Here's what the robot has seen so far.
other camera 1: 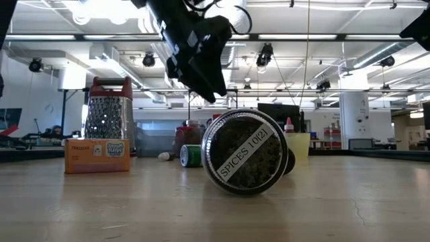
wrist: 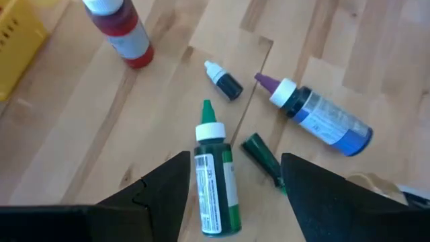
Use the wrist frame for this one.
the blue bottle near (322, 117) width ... 34 mm.
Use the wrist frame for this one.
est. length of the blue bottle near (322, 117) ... 121 mm.
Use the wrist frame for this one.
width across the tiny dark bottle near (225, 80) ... 18 mm.
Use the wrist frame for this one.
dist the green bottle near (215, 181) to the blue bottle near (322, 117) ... 113 mm.
